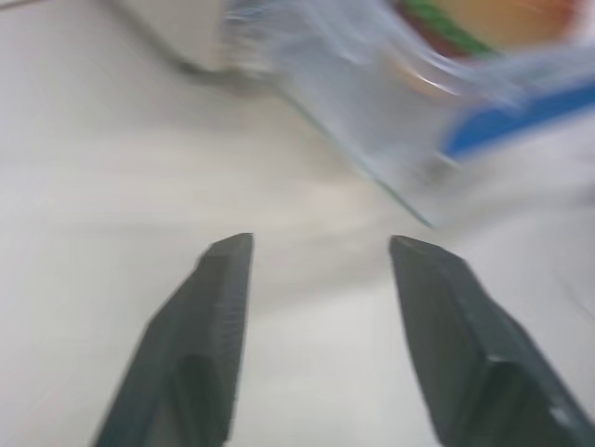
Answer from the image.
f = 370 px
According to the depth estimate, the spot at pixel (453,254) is 8 cm from the camera.
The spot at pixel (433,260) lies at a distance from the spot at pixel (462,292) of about 1 cm.
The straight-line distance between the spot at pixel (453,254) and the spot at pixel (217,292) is 5 cm.
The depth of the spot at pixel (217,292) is 7 cm.
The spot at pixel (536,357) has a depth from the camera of 6 cm.
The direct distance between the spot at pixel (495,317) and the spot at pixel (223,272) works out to 5 cm.
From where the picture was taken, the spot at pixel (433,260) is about 8 cm away.
